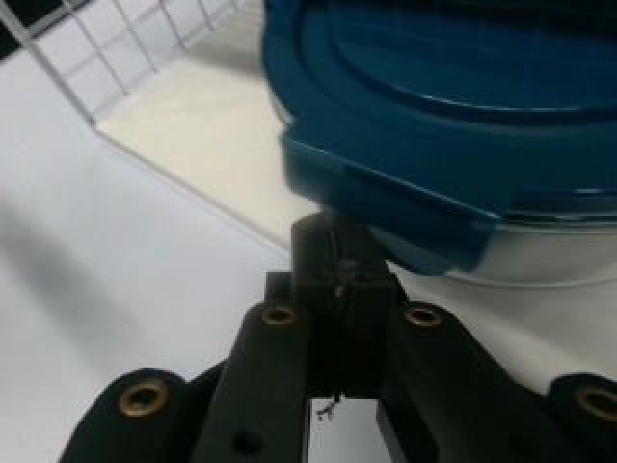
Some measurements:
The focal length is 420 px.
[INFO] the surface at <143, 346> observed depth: 16.6 centimetres
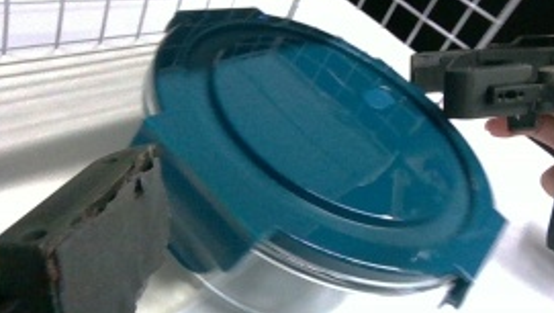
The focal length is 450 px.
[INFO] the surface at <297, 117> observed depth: 18.0 centimetres
